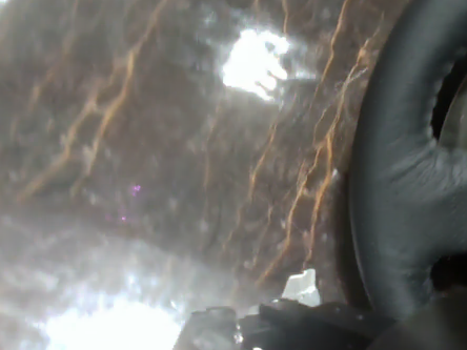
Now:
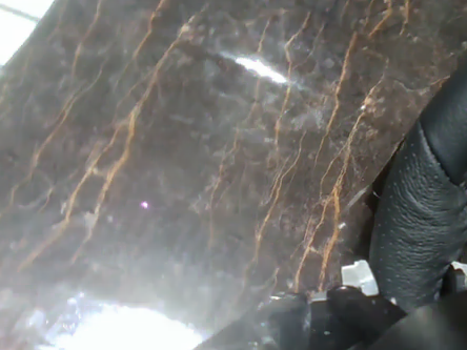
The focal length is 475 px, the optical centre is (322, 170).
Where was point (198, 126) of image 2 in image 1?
[195, 70]
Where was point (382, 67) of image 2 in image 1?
[377, 21]
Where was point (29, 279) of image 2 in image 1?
[29, 206]
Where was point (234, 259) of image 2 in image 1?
[229, 197]
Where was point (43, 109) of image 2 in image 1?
[43, 46]
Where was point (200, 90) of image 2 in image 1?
[198, 35]
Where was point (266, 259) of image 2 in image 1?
[260, 198]
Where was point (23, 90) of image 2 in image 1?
[24, 27]
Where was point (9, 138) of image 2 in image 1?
[10, 72]
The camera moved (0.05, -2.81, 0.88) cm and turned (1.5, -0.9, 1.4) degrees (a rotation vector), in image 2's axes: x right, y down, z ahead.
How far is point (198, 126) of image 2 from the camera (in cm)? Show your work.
In image 1: (195, 70)
Lens distortion: small
Corrected for the turn = (195, 70) rotated by (-1.5, 0.9, -1.4) degrees = (201, 86)
Parallax in y = 86 - 126 = -40 px
Pixels from centre = 86 - 170 = -84 px
Depth = (focal length * move down - pixels from centre * move ahead) / parallax = (475 * (-2.81) - (-84) * 0.88) / (-40) = (-1334.75 - (-73.92)) / (-40) = -1260.83 / (-40) = 31.5 cm
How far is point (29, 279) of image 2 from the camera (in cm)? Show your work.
In image 1: (29, 206)
Lens distortion: small
Corrected for the turn = (29, 206) rotated by (-1.5, 0.9, -1.4) degrees = (40, 225)
Parallax in y = 225 - 279 = -54 px
Pixels from centre = 225 - 170 = 55 px
Depth = (focal length * move down - pixels from centre * move ahead) / parallax = (475 * (-2.81) - 55 * 0.88) / (-54) = (-1334.75 - 48.4) / (-54) = -1383.15 / (-54) = 25.6 cm
